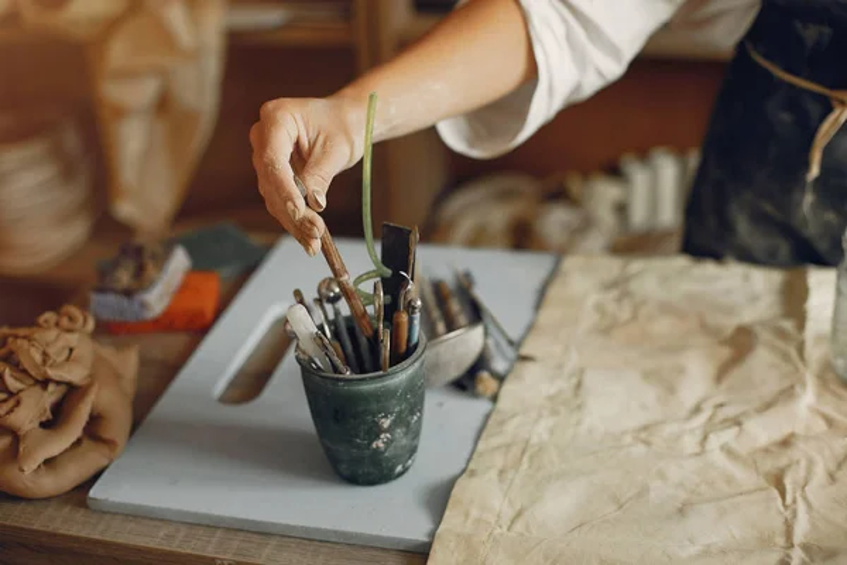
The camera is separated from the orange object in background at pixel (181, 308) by 129.1 centimeters.
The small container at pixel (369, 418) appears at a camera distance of 102.4 centimeters.
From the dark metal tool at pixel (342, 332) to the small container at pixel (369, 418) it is 7.4 centimeters.
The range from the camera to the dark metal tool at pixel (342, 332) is 105.3 centimeters.
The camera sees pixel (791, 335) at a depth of 118.8 centimeters.
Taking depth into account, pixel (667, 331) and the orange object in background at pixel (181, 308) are 45.8 centimeters apart.
